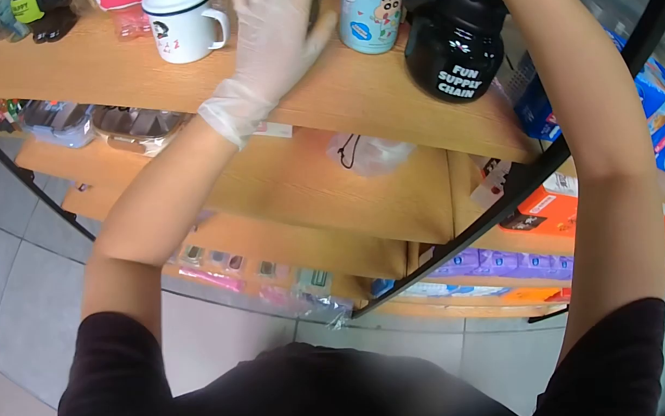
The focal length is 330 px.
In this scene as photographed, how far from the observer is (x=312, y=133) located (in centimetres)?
66.3

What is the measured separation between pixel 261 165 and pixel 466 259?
1.764 feet

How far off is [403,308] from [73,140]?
132.9cm

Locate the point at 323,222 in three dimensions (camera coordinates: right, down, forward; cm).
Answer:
(-1.7, 2.5, 60.0)

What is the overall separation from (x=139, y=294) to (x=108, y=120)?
520 mm

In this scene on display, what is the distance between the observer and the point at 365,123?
1.159 feet

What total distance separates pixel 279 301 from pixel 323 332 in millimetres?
220

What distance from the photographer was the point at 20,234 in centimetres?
115.8

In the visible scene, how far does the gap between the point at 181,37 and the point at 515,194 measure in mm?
478

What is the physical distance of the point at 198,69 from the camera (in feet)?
1.176

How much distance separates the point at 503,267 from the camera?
79.5 centimetres

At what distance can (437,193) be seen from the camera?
2.092 feet

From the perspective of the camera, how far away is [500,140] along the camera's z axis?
35.9cm

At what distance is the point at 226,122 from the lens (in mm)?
288

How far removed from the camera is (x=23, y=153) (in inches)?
20.95

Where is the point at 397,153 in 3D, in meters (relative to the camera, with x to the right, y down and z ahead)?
(0.113, -0.092, 0.566)

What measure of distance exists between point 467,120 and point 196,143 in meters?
0.299

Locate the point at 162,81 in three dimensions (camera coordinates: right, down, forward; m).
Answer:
(-0.207, -0.155, 0.350)
